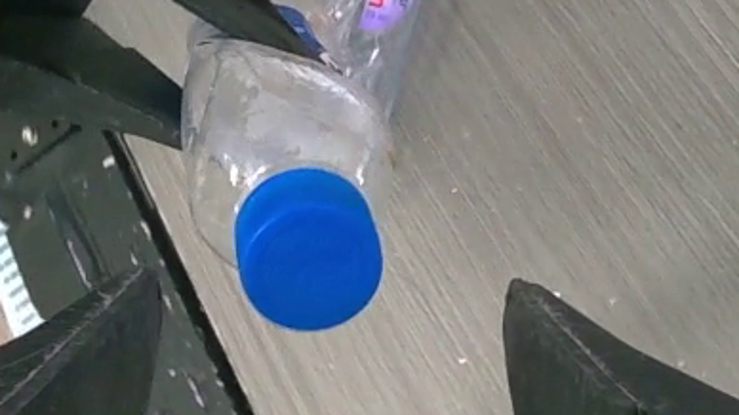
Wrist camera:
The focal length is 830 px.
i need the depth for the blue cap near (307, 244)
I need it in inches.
6.5 inches

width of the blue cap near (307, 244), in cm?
2.8 centimetres

